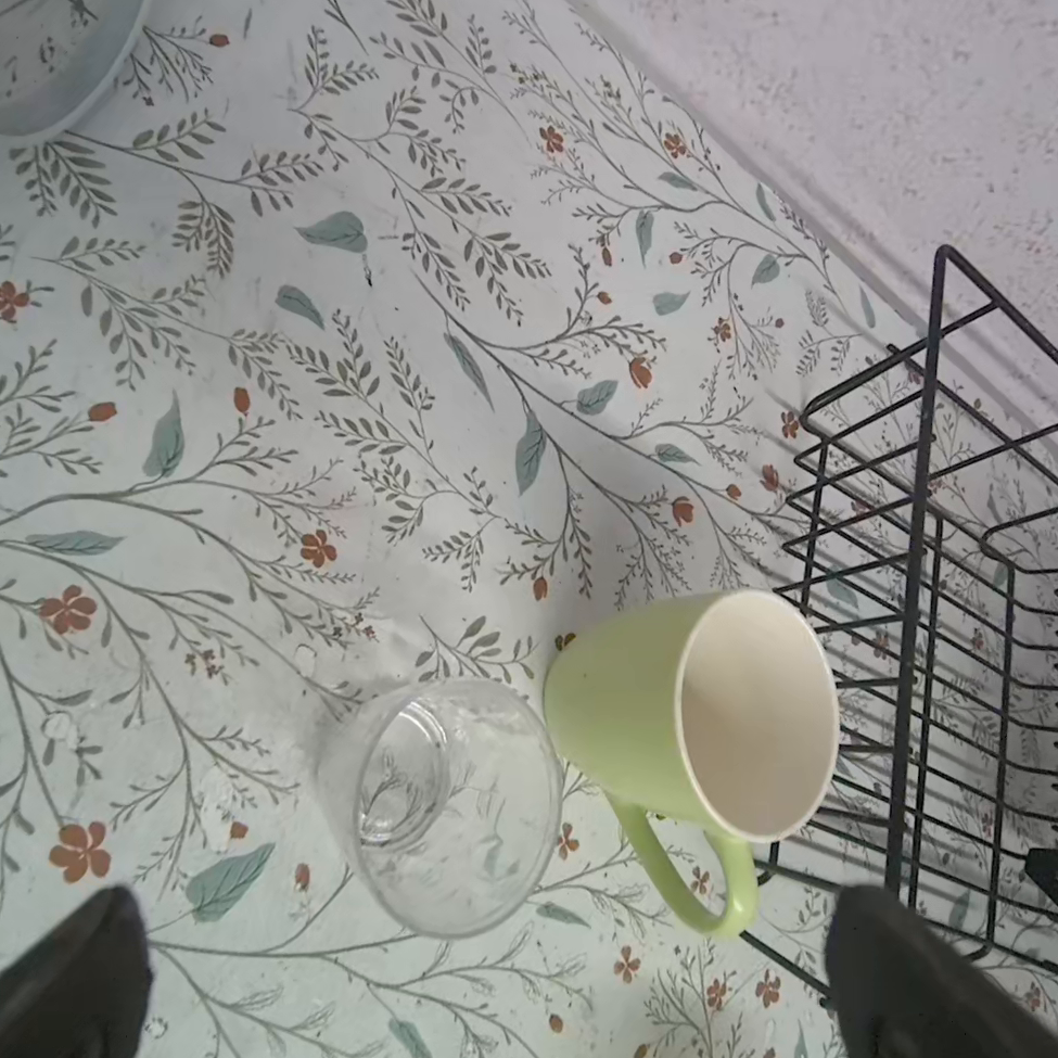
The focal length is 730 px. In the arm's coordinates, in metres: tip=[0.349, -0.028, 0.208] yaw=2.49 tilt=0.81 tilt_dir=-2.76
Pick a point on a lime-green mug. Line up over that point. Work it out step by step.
Lime-green mug: pixel (714, 742)
Spot straight below the gripper: (252, 765)
Gap right in the picture ≈ 0.175 m
Gap up in the picture ≈ 0.003 m
Picture right, in the arm's axes = (cos(yaw), sin(yaw)) = (cos(2.49), sin(2.49)) = (-0.795, 0.606)
Picture up, in the arm's axes = (-sin(yaw), cos(yaw)) = (-0.606, -0.795)
Move = gap right × picture right + gap up × picture up = 0.175 × (-0.795, 0.606) + 0.003 × (-0.606, -0.795) = (-0.141, 0.104) m
Target = tip + move = (0.349, -0.028) + (-0.141, 0.104) = (0.208, 0.076) m
Length of the move = √((-0.141)² + 0.104²) = 0.175 m
Already lined up (within 0.02 m)? 0.175 ≥ 0.02, so no
